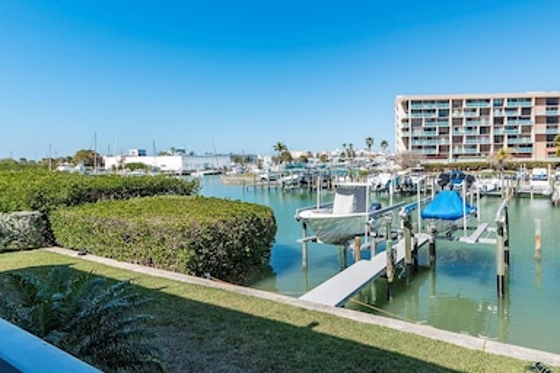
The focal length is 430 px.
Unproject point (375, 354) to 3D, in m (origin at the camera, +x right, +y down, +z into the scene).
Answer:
(1.34, 2.30, 5.99)

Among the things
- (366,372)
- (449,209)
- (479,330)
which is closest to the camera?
(366,372)

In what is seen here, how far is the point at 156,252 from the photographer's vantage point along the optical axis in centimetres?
1149

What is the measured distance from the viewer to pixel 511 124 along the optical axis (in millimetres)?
63157

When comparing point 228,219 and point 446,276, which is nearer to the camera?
point 228,219

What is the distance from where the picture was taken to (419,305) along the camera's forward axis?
39.2ft

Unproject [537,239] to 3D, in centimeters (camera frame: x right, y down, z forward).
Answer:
(928, 194, 1467)

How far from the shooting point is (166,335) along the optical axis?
6877mm

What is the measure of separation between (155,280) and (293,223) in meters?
15.0

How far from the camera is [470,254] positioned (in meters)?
16.7

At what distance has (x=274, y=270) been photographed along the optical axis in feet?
49.1

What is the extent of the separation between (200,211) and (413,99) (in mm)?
62854

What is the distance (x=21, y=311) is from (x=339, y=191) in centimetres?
1047

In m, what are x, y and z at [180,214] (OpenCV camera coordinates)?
(-2.52, 0.71, 11.89)

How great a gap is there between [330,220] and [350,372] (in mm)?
7961

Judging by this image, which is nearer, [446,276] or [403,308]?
[403,308]

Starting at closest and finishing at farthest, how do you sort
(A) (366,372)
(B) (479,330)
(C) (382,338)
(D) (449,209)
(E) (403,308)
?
(A) (366,372)
(C) (382,338)
(B) (479,330)
(E) (403,308)
(D) (449,209)

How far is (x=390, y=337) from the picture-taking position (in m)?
6.62

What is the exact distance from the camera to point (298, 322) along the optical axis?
24.0 ft

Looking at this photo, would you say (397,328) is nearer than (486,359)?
No

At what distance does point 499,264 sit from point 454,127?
60763 millimetres

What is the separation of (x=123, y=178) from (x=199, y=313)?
11.7m

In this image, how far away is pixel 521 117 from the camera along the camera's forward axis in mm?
62741
